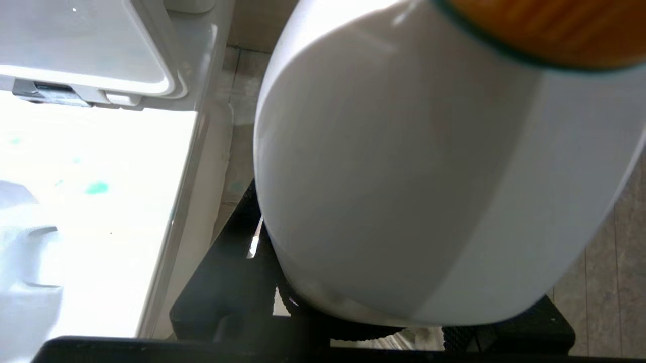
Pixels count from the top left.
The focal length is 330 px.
the point at (158, 257) camera distance: 276 millimetres
sensor-to-point at (98, 320) distance: 259 millimetres
spatial distance the point at (76, 273) to the point at (158, 257): 65 millimetres
nearer item, the point at (55, 99) vs the point at (624, 213): the point at (55, 99)
the point at (76, 273) depth from viewpoint: 264 millimetres
the point at (232, 160) camera distance: 731 millimetres
